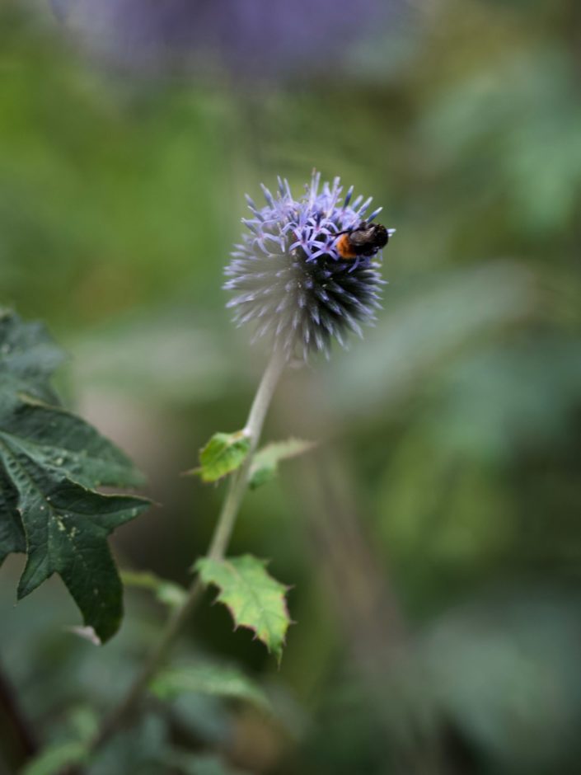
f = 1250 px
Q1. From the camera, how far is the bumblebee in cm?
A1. Somewhere near 27.7 centimeters.

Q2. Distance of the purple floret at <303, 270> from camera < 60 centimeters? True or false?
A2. true

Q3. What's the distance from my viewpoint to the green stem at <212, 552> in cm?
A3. Roughly 31.4 centimeters from the viewpoint.

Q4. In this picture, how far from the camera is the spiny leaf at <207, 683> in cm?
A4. Roughly 32.8 centimeters.

